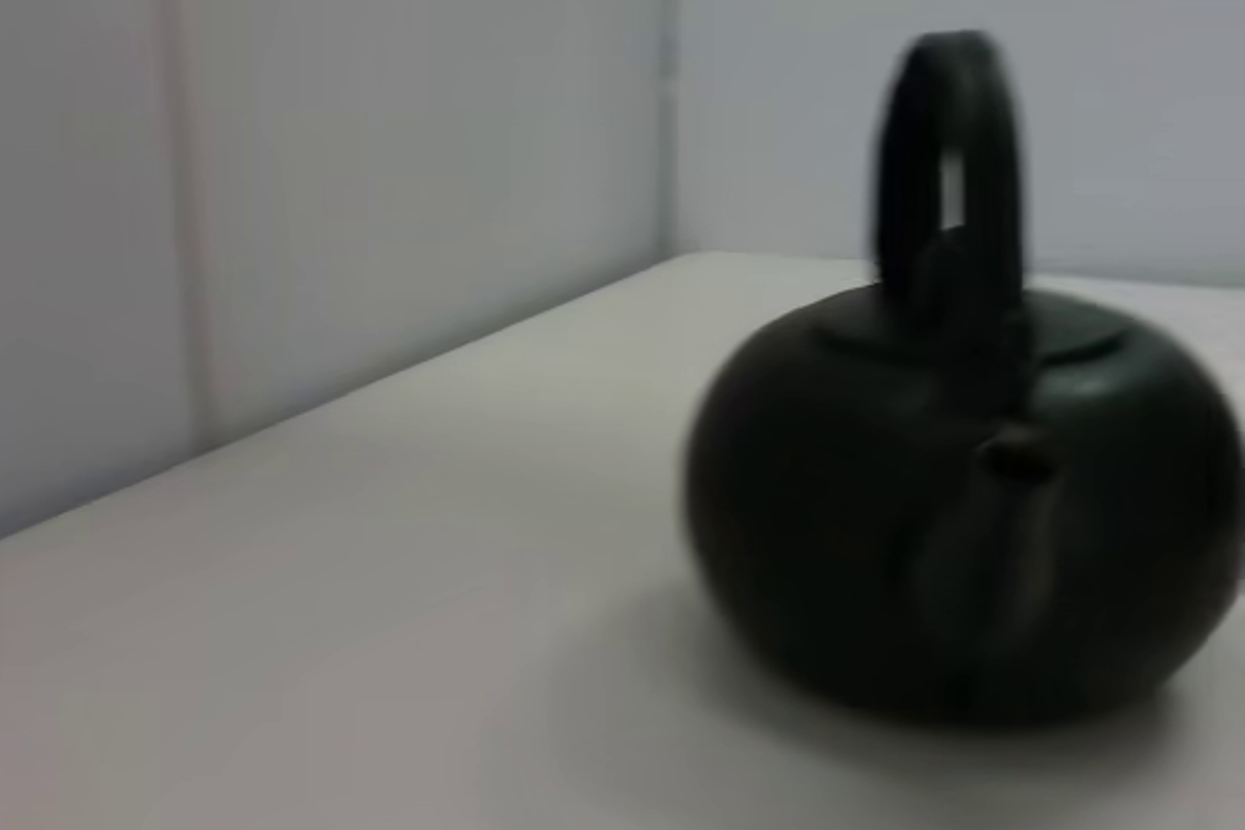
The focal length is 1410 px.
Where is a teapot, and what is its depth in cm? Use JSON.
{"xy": [967, 497], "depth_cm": 26.1}
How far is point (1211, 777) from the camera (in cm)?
30.7
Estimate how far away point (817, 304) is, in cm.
36.4
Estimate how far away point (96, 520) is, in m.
0.49
